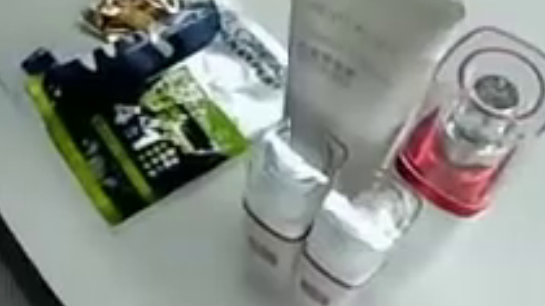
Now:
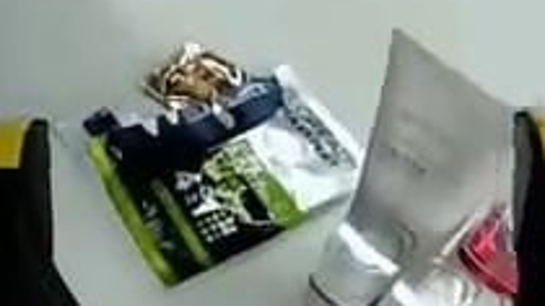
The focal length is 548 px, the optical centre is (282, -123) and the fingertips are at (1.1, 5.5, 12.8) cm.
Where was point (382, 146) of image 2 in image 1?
[302, 47]
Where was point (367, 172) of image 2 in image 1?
[291, 80]
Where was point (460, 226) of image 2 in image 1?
[397, 133]
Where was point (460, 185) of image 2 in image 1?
[392, 85]
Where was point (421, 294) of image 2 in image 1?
[359, 210]
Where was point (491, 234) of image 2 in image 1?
[429, 141]
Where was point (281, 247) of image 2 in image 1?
[226, 176]
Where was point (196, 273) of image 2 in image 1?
[140, 209]
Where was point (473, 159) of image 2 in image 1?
[405, 55]
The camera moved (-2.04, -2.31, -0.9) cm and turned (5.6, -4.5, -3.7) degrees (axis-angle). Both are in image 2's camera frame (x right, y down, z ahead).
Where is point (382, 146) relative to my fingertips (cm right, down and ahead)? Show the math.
Match in image 1: (302, 47)
Lens distortion: too large to triangulate
Estimated depth ~ 18.0 cm
Right of the camera ~ 3.7 cm
Down from the camera ~ 9.8 cm
From the fingertips = (right, down, depth) - fingertips = (3.7, 9.8, 18.0) - (1.1, 5.5, 12.8) = (2.6, 4.3, 5.2) cm
Is that point where the fingertips would close? no
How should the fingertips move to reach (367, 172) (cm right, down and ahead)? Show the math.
Match in image 1: (291, 80)
Lens distortion: too large to triangulate
Estimated depth ~ 18.9 cm
Right of the camera ~ 3.3 cm
Down from the camera ~ 11.5 cm
From the fingertips = (right, down, depth) - fingertips = (3.3, 11.5, 18.9) - (1.1, 5.5, 12.8) = (2.2, 6.0, 6.1) cm
Is that point where the fingertips would close? no
